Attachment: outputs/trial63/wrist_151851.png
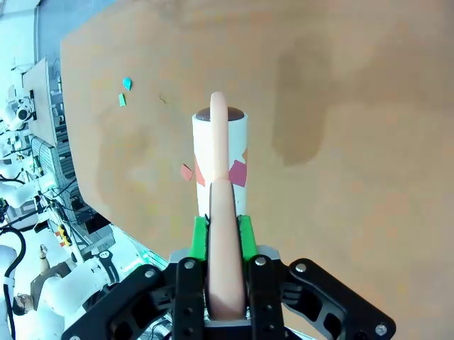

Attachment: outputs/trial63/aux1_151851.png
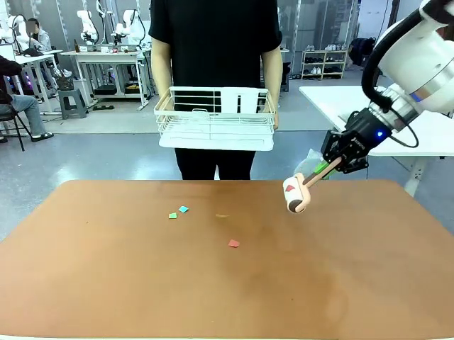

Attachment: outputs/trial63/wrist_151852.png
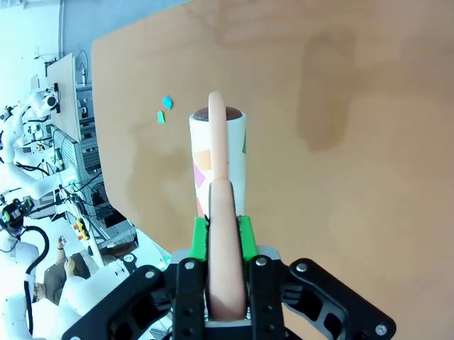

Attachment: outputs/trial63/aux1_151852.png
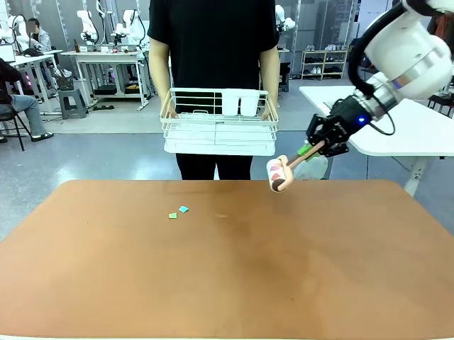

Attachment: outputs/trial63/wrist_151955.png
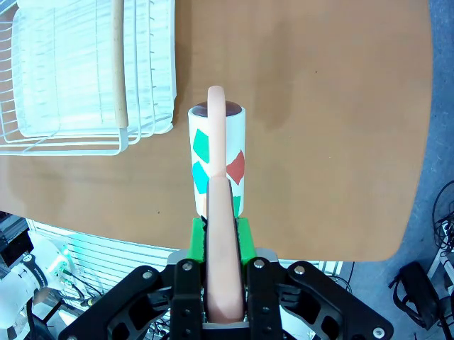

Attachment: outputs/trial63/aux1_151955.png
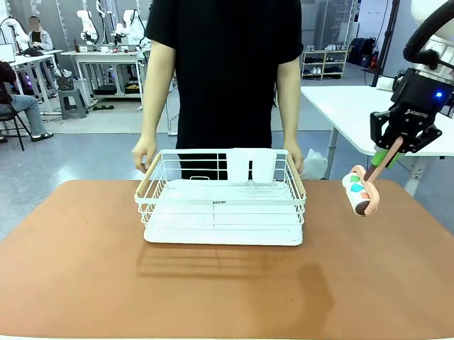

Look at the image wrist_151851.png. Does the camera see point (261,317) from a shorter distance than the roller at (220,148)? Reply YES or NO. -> YES.
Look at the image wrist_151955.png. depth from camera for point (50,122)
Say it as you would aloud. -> Forty-five centimetres.
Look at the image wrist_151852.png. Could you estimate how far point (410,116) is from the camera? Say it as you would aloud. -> Twenty-two centimetres.
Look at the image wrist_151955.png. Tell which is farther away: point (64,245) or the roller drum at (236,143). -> Point (64,245).
